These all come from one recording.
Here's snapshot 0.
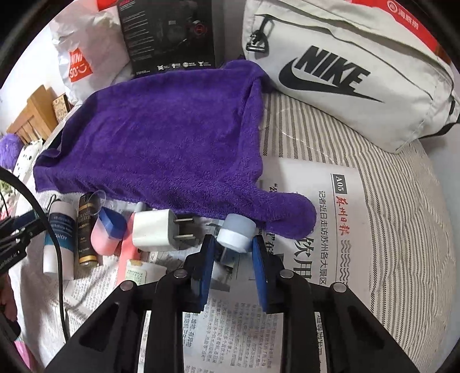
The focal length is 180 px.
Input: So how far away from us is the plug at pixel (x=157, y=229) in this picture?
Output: 109 mm
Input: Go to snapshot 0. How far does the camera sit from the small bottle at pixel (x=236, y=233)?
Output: 112 mm
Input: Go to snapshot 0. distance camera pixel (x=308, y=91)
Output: 195 mm
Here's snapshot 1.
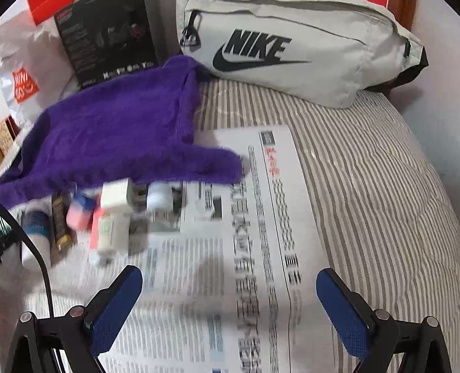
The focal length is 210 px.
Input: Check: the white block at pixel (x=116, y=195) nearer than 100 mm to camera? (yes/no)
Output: no
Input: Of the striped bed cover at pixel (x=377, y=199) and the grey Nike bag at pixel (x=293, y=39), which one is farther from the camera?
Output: the grey Nike bag
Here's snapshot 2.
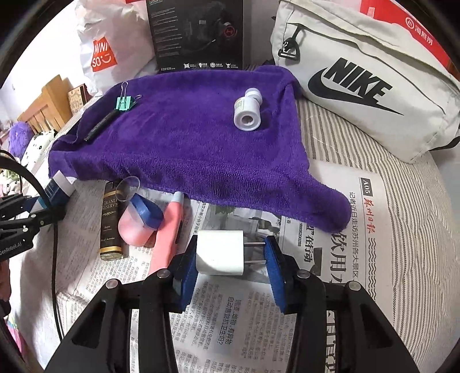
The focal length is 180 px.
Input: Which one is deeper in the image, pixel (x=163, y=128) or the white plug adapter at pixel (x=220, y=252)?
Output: pixel (x=163, y=128)
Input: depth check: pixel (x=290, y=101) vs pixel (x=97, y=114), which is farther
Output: pixel (x=97, y=114)
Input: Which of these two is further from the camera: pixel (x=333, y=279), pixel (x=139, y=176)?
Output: pixel (x=139, y=176)
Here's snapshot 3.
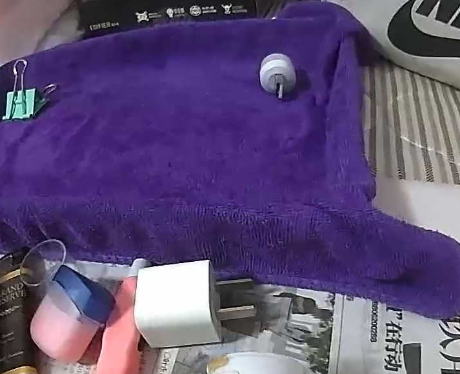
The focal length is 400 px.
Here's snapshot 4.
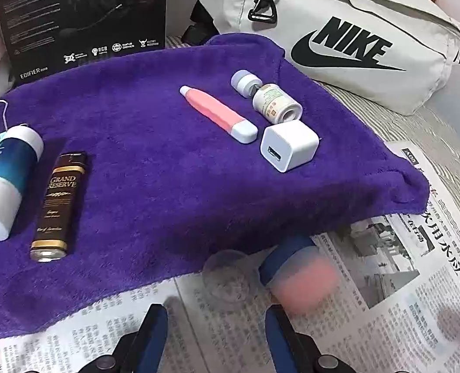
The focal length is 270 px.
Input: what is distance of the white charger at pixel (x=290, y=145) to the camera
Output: 166 mm
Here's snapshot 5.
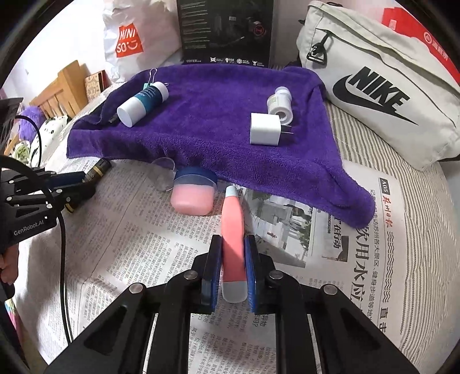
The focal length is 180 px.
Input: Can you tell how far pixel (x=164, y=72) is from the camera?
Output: 261 mm
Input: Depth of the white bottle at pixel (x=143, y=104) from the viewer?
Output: 189 mm
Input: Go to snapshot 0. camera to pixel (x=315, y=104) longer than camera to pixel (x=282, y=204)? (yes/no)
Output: yes
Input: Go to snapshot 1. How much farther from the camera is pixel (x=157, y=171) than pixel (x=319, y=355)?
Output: 84 mm
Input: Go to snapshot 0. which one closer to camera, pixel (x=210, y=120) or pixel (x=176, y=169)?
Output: pixel (x=176, y=169)
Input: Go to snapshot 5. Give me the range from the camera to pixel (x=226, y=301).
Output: 98 mm
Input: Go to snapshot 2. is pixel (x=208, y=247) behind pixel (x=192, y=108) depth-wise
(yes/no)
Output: no
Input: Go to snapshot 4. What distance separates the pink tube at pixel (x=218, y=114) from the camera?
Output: 203 mm
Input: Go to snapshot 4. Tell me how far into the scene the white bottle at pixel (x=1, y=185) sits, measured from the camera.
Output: 114 mm
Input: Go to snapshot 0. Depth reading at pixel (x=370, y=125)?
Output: 169 mm
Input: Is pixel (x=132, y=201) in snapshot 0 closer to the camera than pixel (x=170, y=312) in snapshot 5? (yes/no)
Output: no
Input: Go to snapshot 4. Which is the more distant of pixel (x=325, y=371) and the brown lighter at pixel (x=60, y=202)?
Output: the brown lighter at pixel (x=60, y=202)
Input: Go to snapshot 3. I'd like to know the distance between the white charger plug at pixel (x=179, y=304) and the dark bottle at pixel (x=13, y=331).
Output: 87 mm
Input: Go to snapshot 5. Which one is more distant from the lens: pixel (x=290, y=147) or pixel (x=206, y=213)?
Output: pixel (x=290, y=147)
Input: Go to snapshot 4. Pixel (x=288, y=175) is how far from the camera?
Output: 182 mm
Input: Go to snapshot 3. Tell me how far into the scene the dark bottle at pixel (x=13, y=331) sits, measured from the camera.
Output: 153 mm
